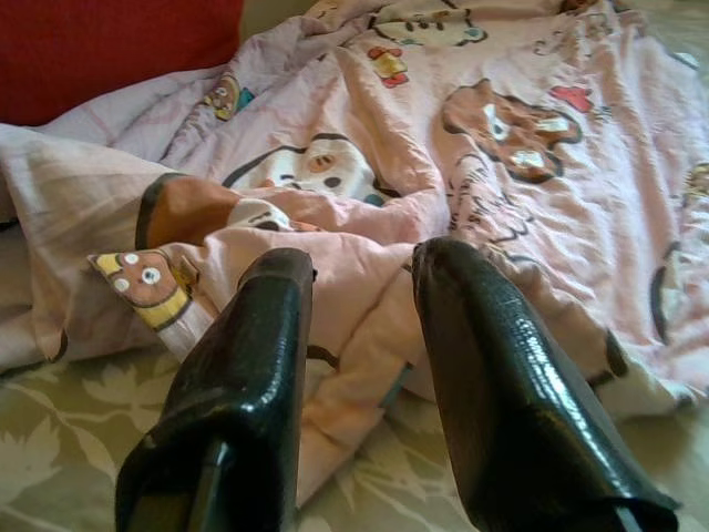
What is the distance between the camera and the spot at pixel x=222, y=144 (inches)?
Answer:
20.5 inches
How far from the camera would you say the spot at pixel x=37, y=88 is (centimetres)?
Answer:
45.3 centimetres
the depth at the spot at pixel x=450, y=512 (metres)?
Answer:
0.289 metres
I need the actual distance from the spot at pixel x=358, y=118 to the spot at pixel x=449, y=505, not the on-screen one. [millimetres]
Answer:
446 millimetres
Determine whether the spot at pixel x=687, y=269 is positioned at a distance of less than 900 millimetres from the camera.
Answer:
yes
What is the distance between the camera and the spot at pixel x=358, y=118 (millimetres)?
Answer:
569 millimetres
